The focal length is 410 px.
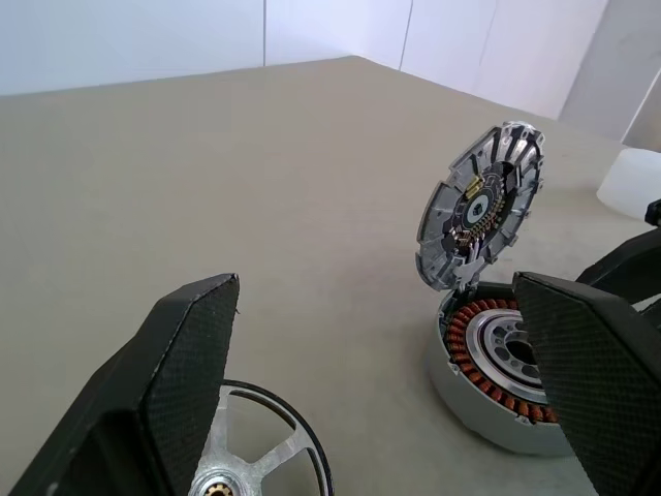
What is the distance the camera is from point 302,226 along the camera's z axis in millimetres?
285

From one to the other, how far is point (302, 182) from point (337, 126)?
0.468 ft

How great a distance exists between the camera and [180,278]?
0.230m

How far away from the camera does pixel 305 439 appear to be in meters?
0.142

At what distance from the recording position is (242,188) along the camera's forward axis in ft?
1.046

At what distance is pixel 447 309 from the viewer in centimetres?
20.3

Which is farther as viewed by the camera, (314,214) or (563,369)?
(314,214)

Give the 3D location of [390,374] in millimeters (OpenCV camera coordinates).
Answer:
(29, 60, 193)

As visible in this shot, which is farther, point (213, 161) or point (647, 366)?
point (213, 161)

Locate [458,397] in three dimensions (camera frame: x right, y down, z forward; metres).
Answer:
(0.054, 0.063, 0.172)

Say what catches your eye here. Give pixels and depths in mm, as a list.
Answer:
- lid [481,216]: 190 mm

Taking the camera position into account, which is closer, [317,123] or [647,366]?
[647,366]

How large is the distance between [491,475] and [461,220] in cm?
10.4

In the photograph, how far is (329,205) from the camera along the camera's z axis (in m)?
0.312

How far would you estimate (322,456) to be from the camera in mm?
141

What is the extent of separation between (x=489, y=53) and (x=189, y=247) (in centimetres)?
93.6

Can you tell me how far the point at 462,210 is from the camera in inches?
6.93

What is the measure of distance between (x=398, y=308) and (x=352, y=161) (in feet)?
0.620
